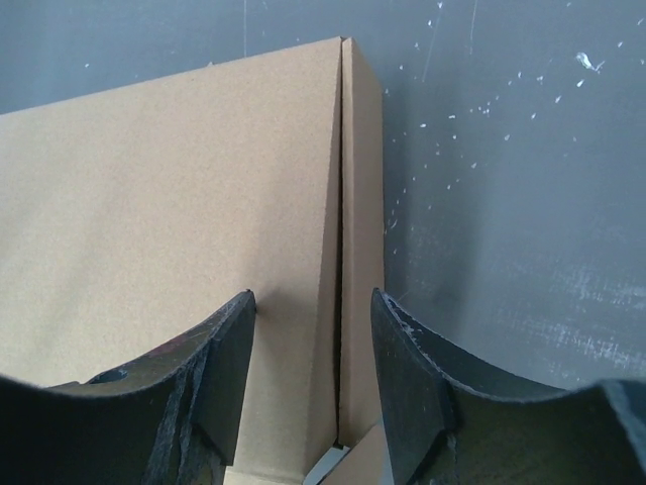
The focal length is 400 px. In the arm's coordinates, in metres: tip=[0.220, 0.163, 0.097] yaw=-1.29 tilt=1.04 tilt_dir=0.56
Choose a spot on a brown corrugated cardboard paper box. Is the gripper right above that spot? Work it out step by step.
Brown corrugated cardboard paper box: at (157, 197)
Where the gripper would land: (313, 299)
Error right in the image ≈ -0.080 m
Error up in the image ≈ 0.045 m
Image right, in the arm's axes = (cos(yaw), sin(yaw)) = (cos(-1.29), sin(-1.29)) = (0.277, -0.961)
Image up, in the arm's axes = (-sin(yaw), cos(yaw)) = (0.961, 0.277)
Move = error right · image right + error up · image up = -0.080 · (0.277, -0.961) + 0.045 · (0.961, 0.277) = (0.021, 0.089) m
Target = tip + move = (0.220, 0.163) + (0.021, 0.089) = (0.241, 0.252) m
Length of the move = √(0.021² + 0.089²) = 0.091 m
Lined up (within 0.02 m)? 0.091 ≥ 0.02, so no
